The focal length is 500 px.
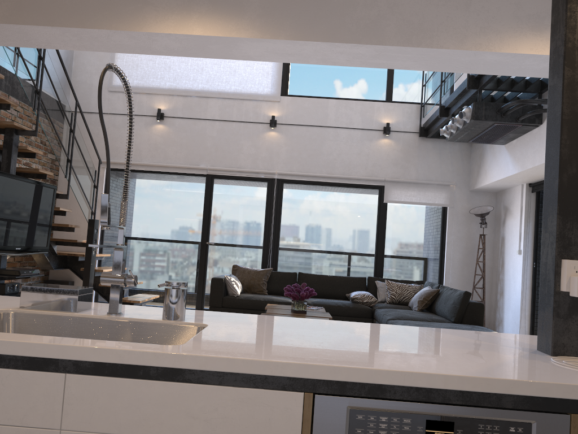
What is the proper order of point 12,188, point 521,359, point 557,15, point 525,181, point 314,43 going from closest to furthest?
point 521,359 < point 557,15 < point 314,43 < point 12,188 < point 525,181

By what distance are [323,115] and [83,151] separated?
343 centimetres

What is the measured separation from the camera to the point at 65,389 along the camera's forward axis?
1.21 meters

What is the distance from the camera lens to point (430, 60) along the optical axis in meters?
3.13

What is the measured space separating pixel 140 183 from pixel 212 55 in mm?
4684

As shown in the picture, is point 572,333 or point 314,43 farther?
point 314,43

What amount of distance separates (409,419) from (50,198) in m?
5.28

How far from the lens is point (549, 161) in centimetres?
162

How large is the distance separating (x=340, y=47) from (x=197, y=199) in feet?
16.1

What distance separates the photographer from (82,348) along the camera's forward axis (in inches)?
47.2

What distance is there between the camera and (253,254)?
753cm

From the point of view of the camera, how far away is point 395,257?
7.47m

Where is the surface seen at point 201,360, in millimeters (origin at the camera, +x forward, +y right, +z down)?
(1190, -209, 322)

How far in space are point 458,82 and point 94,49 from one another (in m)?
5.75

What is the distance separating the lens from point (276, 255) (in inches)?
295

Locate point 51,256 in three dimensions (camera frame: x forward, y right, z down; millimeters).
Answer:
(6621, -3140, 417)

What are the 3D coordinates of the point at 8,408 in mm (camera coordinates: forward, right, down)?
(1207, -676, 442)

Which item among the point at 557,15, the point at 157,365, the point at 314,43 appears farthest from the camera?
the point at 314,43

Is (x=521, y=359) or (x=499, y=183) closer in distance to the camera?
(x=521, y=359)

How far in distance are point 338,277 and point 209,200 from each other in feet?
7.45

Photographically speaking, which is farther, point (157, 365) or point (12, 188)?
point (12, 188)

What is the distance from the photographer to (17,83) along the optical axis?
20.9 feet

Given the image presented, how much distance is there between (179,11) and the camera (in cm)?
301
